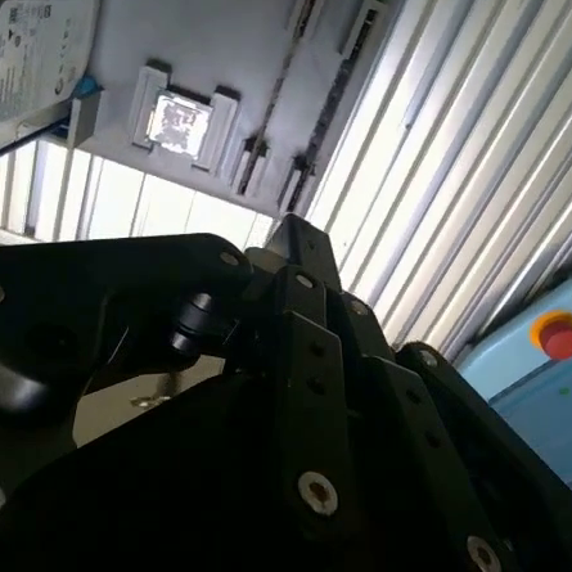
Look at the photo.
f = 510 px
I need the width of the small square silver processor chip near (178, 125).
4 centimeters
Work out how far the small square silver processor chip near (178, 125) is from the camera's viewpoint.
33 centimeters
